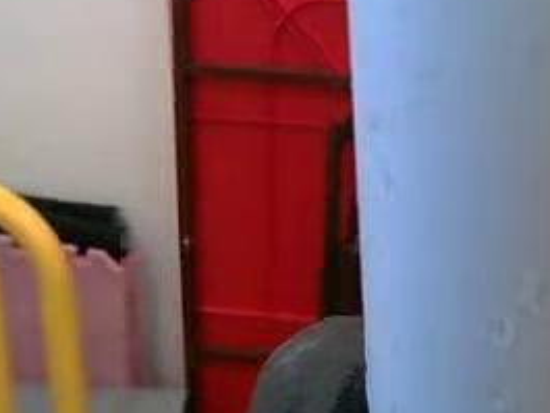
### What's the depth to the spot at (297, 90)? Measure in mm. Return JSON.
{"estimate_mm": 1031}

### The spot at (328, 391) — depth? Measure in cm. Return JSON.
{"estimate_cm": 7.3}

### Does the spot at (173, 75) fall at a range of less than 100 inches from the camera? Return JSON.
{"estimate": true}

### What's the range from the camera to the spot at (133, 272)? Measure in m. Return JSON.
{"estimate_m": 1.219}

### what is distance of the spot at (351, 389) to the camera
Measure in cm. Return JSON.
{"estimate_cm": 7.3}

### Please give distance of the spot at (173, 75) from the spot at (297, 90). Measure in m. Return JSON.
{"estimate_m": 0.158}

